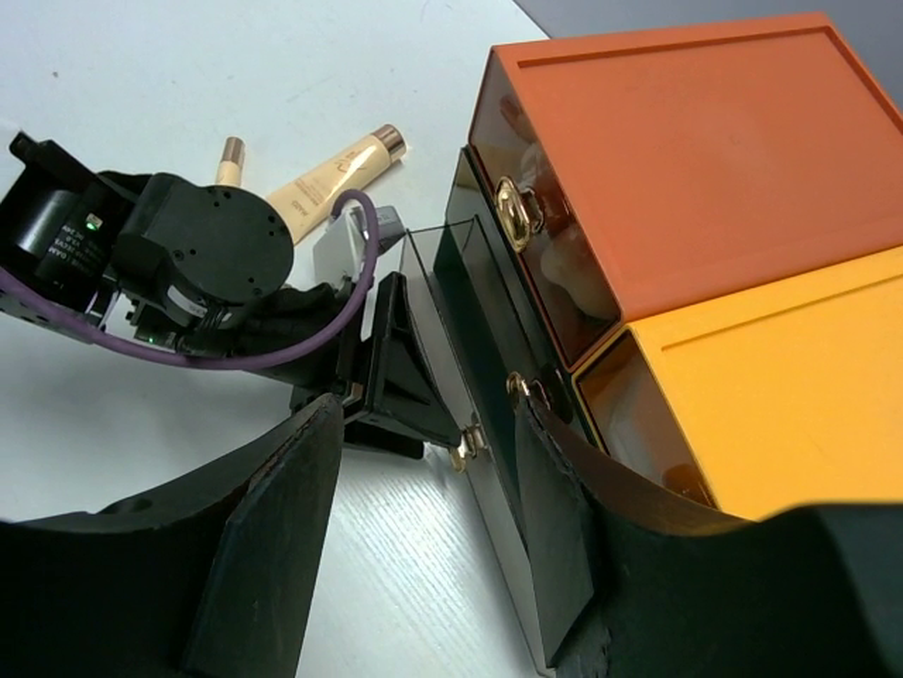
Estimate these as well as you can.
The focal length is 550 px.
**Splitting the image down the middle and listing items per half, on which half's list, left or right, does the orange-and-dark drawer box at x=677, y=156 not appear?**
left

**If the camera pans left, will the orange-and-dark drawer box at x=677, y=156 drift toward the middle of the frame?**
no

